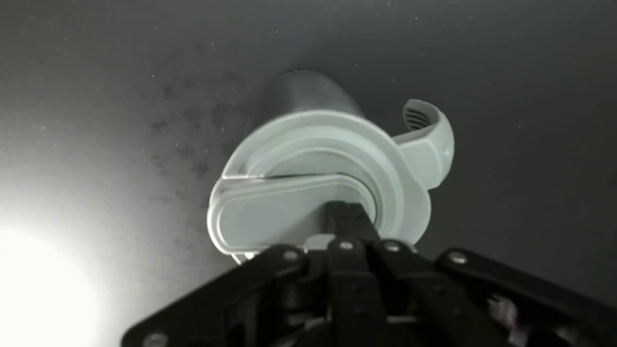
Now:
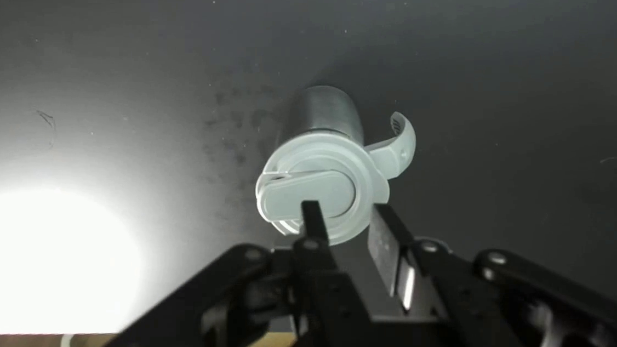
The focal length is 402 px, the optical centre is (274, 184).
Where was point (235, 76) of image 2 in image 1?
[186, 61]
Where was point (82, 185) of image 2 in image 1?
out of view
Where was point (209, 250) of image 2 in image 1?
[170, 289]
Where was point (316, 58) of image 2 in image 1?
[289, 32]
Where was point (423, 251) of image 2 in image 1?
on the gripper
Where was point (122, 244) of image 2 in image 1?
[55, 293]
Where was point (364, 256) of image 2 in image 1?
hidden
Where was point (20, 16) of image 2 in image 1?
out of view
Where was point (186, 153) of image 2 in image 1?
[129, 167]
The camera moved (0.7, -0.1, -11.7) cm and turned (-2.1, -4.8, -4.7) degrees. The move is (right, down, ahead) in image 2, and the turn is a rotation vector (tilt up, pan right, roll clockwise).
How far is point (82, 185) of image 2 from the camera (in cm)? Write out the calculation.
Match in image 1: out of view, so can't triangulate
Depth ≈ 58.5 cm
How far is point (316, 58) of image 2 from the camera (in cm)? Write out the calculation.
Match in image 1: (289, 32)
Lens distortion: small
With the camera's turn undone = (289, 32) rotated by (2.1, 4.8, 4.7) degrees = (337, 17)
Shift in y = 17 − 58 = -41 px
Pixels from centre = 17 − 184 = -167 px
Depth = (focal length × move down − pixels from centre × move ahead) ÷ shift = (402 × (-0.1) − (-167) × (-11.7)) ÷ (-41) = (-40.2 − 1953.9) ÷ (-41) = -1994.1 ÷ (-41) = 48.6 cm
